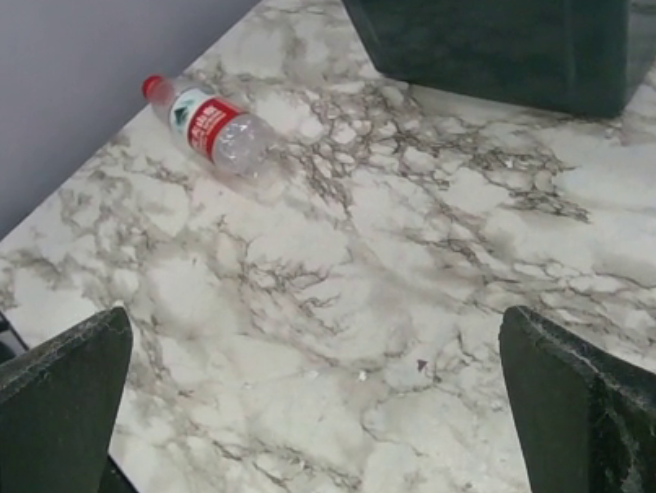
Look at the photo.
Ranking the surface at [282, 339] and the surface at [214, 157] by depth, the farther comes out as the surface at [214, 157].
For the surface at [282, 217] versus the surface at [161, 25], the deeper object is the surface at [161, 25].
Measured from the camera, the surface at [23, 396] is 101 millimetres away.
The surface at [91, 80] sits 787 millimetres from the camera.
The depth at the surface at [244, 100] is 735 millimetres.
Straight-line distance, the surface at [91, 80] to the surface at [23, 396]: 762 millimetres.
